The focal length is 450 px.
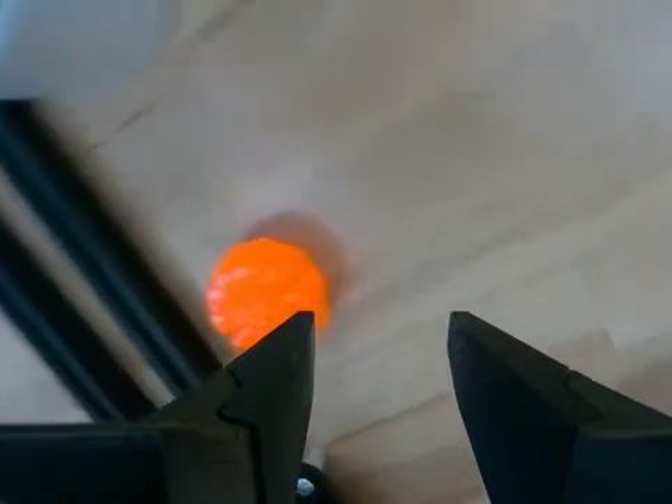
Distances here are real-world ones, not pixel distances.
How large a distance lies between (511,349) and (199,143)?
156 mm

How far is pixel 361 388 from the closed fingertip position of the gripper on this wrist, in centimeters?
11.9

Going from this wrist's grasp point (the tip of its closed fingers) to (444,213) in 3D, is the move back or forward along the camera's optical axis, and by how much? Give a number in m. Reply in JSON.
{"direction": "forward", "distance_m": 0.075}

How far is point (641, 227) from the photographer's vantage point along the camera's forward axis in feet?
0.56

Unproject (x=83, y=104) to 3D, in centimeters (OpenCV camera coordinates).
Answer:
(-10.7, -6.3, 19.5)

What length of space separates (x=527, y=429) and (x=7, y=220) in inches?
9.83

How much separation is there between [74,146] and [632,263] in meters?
0.24

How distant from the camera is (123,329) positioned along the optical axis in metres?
0.21

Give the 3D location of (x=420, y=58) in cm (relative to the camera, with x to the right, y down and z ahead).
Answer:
(3.1, -7.2, 16.7)

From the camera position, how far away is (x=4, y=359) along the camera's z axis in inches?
10.14

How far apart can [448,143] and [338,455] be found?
16.5 cm

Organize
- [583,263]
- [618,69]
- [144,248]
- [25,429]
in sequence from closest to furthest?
[25,429], [618,69], [583,263], [144,248]

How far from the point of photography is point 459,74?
167 mm

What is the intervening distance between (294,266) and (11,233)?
15.2 centimetres

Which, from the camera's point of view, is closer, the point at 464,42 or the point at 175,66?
the point at 464,42

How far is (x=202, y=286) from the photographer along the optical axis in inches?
8.47

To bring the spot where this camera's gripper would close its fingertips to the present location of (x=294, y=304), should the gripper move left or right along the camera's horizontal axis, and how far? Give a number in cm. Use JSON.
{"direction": "left", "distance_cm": 2.9}

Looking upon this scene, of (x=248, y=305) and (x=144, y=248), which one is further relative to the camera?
(x=144, y=248)

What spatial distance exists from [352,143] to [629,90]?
0.10 m

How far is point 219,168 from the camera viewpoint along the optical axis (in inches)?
7.68

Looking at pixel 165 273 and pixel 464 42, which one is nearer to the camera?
pixel 464 42

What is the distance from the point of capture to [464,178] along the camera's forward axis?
0.585 feet

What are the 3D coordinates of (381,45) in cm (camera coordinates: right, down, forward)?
(1.7, -7.7, 16.8)

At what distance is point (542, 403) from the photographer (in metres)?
0.06

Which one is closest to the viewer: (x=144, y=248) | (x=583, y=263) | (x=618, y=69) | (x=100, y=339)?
(x=618, y=69)

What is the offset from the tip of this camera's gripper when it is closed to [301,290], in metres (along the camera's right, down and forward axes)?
(-0.027, -0.005, 0.067)

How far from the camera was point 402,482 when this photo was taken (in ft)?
0.76
